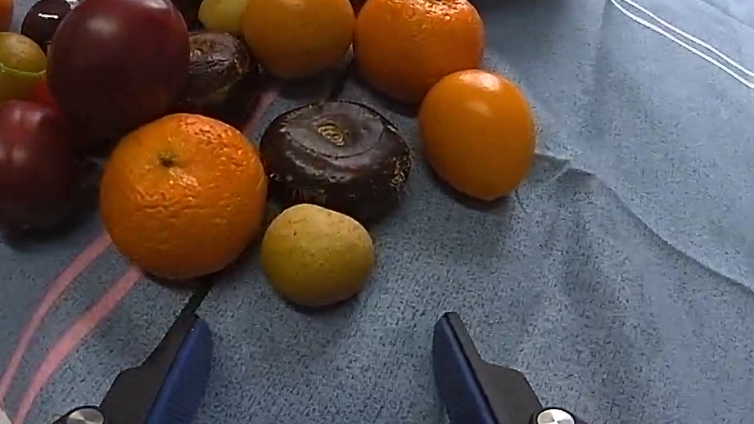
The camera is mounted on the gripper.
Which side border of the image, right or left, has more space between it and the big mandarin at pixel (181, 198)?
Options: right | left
right
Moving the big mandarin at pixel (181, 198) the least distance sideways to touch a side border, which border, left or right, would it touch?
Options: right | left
left
